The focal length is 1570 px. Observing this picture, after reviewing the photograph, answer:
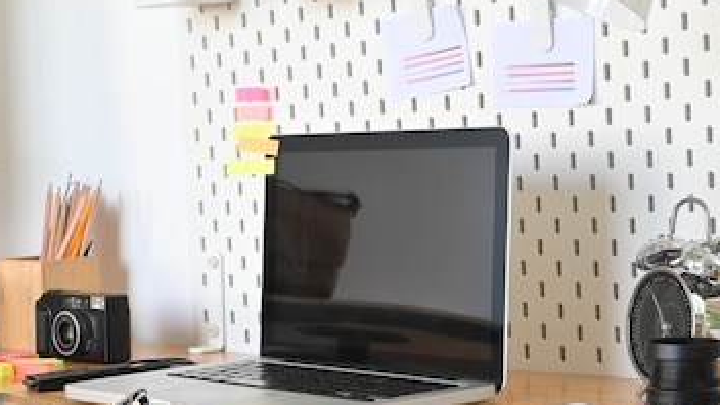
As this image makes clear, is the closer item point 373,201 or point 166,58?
point 373,201

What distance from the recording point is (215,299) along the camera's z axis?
176cm

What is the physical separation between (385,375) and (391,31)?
36 centimetres

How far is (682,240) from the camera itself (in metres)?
1.35

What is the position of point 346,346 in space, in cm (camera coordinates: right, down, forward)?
(-1, 14, 150)

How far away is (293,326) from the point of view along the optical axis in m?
1.55

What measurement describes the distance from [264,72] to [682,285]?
1.90 ft

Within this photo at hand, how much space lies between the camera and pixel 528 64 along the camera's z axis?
1.49 m

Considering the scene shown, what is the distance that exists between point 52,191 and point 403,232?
545mm

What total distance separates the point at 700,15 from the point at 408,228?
323mm

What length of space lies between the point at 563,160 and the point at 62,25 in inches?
29.3

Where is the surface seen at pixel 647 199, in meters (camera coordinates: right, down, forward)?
(0.26, 0.00, 1.43)

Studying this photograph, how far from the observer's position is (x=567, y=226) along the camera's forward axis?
1.49 meters

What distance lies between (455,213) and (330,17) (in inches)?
12.6

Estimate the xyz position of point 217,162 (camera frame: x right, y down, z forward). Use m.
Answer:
(-0.16, -0.04, 1.75)

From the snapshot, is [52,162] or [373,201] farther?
[52,162]

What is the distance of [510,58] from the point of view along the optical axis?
1.50 meters

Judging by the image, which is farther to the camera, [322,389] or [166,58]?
[166,58]

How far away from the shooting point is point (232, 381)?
1.44 metres

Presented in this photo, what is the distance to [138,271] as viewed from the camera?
1873 mm

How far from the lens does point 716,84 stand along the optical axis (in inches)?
54.7
